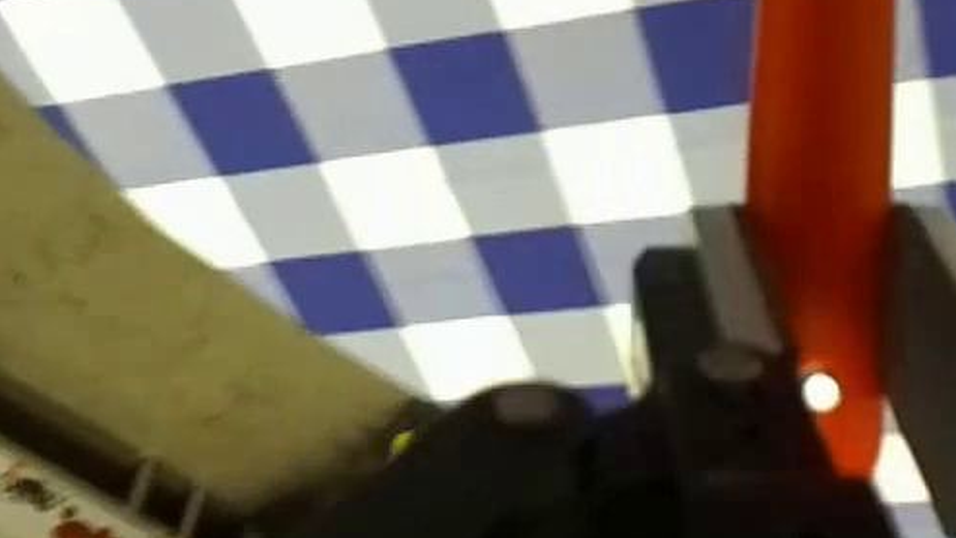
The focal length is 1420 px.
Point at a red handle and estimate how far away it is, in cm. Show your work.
Location: (825, 60)
Edge pixels: (751, 111), (888, 115)
Span in the image = sqrt((888 - 751)^2 + (115 - 111)^2) = 137 px
Physical span: about 1.5 cm
Depth = focal length * physical span / span in the image = 1420 * 1.5 / 137 = 15.5 cm
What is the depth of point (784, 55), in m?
0.157
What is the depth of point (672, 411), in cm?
12.5
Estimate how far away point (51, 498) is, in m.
1.721
